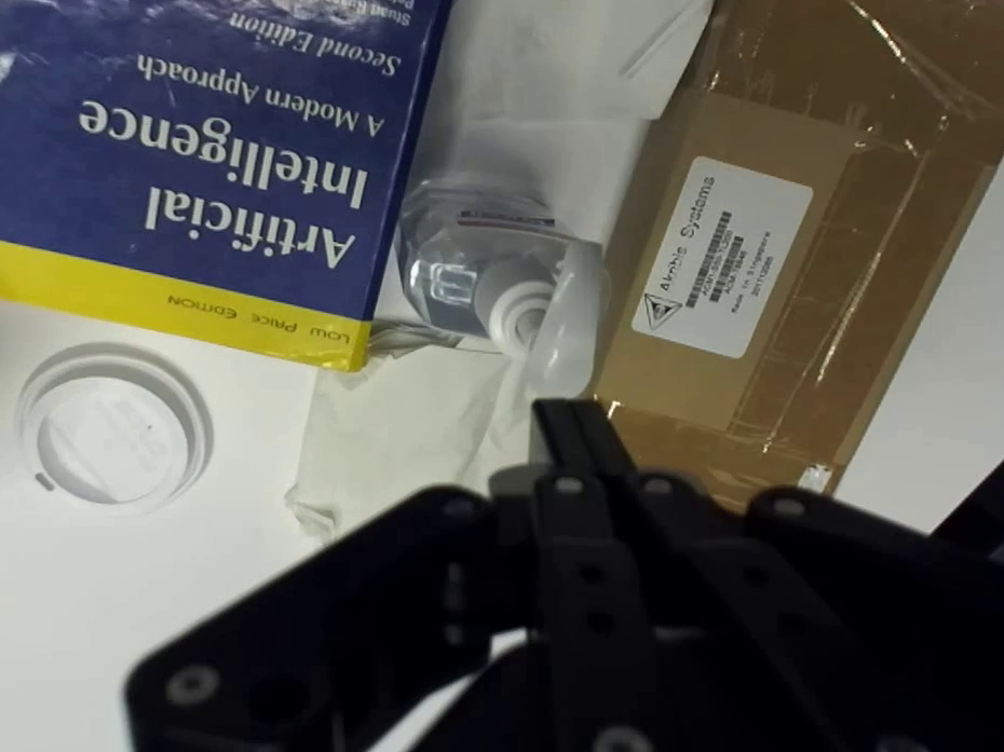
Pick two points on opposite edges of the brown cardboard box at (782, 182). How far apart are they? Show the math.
Physical span ~ 13.5 cm
Endpoints: (660, 120), (947, 266)
Span in pixels = sqrt((947 - 660)**2 + (266 - 120)**2) = 322 px
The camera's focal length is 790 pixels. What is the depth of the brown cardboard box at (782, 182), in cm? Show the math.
Distance = focal length * physical span / span in pixels = 790 * 13.5 / 322 = 33.1 cm
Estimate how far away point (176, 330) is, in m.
0.331
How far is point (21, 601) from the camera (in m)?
0.425
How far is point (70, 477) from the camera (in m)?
0.383
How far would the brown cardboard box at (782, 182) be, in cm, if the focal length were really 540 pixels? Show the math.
Distance = focal length * physical span / span in pixels = 540 * 13.5 / 322 = 22.6 cm
